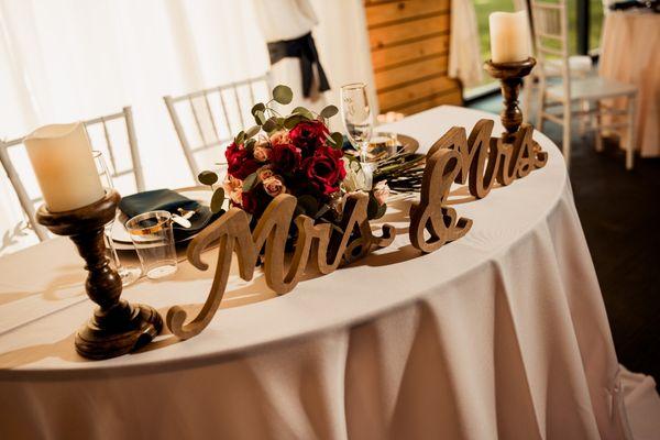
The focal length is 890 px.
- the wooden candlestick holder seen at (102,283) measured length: 0.21 m.
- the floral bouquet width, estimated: 0.24 m.
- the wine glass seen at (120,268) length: 0.22 m.
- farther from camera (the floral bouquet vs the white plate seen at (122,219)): The white plate.
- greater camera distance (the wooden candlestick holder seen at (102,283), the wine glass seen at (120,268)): The wine glass.
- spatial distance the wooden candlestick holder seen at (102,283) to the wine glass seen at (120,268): 0.23 m.
